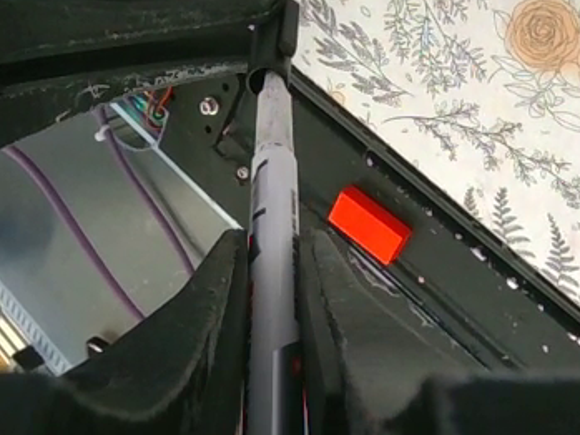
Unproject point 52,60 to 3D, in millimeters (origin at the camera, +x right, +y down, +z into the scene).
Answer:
(-62, -41, 183)

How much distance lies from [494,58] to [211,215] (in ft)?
0.871

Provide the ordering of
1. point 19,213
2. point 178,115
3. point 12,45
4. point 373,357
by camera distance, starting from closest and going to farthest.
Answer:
point 373,357, point 12,45, point 178,115, point 19,213

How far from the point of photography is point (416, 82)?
1.381ft

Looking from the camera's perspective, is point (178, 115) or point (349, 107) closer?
point (349, 107)

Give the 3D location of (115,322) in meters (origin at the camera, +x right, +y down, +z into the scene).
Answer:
(-0.172, 0.103, 0.718)

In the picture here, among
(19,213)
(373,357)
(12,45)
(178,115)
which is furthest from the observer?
(19,213)

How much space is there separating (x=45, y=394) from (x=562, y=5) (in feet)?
1.221

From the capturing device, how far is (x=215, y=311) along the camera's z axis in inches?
3.86

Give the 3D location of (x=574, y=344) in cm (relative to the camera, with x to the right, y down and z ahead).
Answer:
(16.4, 7.3, 42.4)

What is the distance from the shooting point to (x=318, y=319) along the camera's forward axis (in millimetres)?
97

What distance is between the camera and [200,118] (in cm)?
53.7

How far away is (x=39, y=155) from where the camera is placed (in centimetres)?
69.4

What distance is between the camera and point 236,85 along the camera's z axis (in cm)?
49.8

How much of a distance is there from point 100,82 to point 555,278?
0.312 meters

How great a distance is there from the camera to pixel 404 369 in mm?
78

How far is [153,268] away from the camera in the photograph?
64.3cm

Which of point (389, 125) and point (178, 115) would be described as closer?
point (389, 125)

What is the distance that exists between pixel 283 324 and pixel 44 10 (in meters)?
0.106

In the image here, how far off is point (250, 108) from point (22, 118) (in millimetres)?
327

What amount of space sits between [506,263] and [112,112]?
0.346m

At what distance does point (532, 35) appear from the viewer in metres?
0.371

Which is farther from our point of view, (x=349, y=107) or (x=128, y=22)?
(x=349, y=107)
